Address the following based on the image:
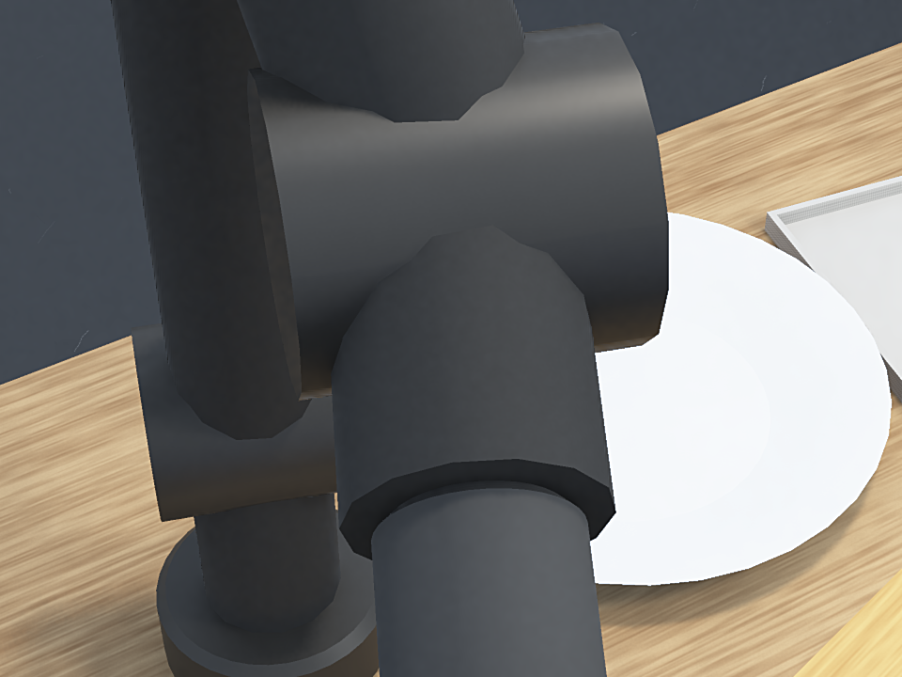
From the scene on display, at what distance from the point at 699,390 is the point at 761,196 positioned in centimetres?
14.7

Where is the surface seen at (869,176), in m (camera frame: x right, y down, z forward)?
(0.210, -0.081, 0.946)

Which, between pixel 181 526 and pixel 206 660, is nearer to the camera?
pixel 206 660

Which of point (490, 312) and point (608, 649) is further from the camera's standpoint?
point (608, 649)

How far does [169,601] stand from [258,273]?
209 millimetres

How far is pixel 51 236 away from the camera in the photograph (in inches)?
74.20

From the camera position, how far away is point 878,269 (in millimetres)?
890

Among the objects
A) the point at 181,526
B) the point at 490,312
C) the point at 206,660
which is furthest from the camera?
the point at 181,526

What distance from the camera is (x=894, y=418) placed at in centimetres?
82.4

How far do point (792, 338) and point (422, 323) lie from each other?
1.710ft

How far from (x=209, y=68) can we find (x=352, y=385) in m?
0.145

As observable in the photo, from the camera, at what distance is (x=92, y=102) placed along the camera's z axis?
80.55 inches

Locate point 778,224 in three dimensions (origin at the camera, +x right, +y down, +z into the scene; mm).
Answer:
(157, -55, 902)

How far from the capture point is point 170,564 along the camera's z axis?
2.372ft

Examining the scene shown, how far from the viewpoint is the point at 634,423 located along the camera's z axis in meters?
0.818

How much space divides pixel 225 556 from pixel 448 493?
1.153 feet

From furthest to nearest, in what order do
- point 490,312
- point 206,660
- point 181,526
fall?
point 181,526
point 206,660
point 490,312

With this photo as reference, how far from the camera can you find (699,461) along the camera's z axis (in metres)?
0.801

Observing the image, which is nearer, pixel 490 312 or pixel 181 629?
pixel 490 312

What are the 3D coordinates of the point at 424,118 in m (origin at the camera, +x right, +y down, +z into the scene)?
(-0.005, -0.042, 0.358)

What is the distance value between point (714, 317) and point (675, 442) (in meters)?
0.080

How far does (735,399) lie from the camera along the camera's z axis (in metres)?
0.828

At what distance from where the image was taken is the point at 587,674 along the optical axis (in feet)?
1.069
